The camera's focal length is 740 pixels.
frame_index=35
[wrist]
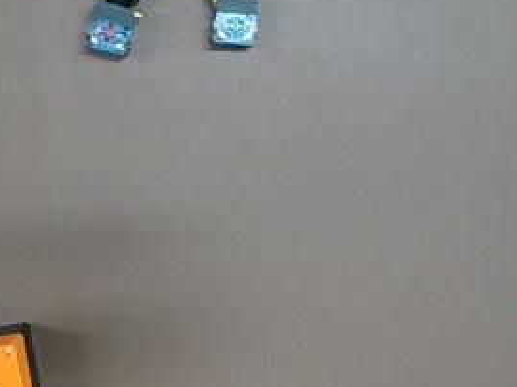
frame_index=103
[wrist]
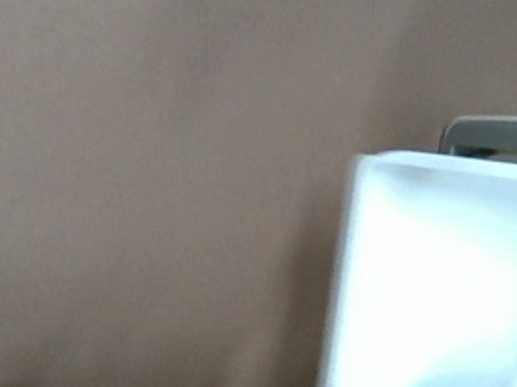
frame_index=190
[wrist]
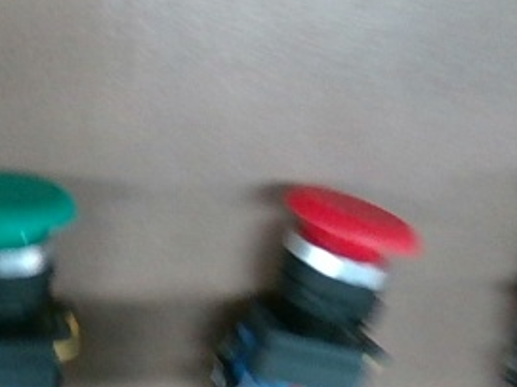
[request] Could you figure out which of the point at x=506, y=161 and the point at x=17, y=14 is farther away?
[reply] The point at x=506, y=161.
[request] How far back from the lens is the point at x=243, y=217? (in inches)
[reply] Approx. 8.9 in.
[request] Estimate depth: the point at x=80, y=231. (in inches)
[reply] Approx. 8.4 in.
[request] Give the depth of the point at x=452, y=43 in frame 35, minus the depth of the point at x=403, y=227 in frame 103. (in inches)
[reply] 15.8 in.
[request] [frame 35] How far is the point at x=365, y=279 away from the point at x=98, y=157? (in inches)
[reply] Approx. 10.1 in.
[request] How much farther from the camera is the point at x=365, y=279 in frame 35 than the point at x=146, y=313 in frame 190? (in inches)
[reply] 17.3 in.
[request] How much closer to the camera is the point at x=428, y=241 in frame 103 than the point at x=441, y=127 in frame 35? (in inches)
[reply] 16.0 in.
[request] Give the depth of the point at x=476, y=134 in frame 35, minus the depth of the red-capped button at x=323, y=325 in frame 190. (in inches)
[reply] 17.6 in.
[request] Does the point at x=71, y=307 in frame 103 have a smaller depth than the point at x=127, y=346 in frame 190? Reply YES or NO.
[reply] NO.
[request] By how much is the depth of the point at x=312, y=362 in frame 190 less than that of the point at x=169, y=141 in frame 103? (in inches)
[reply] 4.7 in.
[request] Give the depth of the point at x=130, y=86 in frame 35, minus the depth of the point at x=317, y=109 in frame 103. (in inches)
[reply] 11.0 in.
